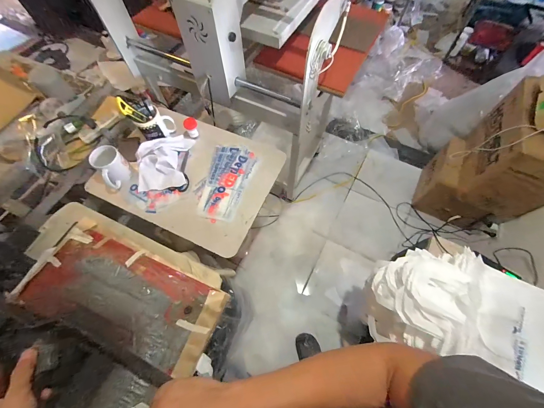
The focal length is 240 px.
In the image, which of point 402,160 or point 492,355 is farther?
point 402,160

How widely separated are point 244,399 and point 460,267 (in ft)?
2.391

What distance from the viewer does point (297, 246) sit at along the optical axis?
4.744 feet

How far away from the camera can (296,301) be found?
1359 mm

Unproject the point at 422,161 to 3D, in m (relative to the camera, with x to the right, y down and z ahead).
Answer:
(1.067, -0.299, 1.727)

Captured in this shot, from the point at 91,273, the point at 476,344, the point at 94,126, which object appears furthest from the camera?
the point at 94,126

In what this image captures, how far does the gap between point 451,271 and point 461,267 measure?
31mm

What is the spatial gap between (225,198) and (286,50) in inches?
27.22

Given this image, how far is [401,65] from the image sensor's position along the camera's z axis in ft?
7.394

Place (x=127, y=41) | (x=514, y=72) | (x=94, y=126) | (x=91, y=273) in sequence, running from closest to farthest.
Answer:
(x=91, y=273) → (x=94, y=126) → (x=127, y=41) → (x=514, y=72)

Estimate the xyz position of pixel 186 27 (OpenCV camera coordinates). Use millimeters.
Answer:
(-277, -570, 786)

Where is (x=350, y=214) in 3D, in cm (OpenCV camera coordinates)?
(52.4, 6.7, 163.1)

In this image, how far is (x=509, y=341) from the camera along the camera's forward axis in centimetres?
70.8

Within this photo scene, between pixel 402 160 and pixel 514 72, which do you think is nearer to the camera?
pixel 514 72

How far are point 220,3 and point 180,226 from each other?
664 millimetres

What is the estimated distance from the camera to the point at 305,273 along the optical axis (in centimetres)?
140.4

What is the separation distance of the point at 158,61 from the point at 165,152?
64.8 centimetres

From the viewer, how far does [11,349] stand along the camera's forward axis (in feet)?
1.295

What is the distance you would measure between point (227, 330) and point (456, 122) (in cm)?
184.9

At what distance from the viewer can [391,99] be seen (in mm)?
2123

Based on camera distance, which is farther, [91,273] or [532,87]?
[532,87]

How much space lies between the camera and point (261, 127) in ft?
4.498

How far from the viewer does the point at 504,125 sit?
1.194 metres
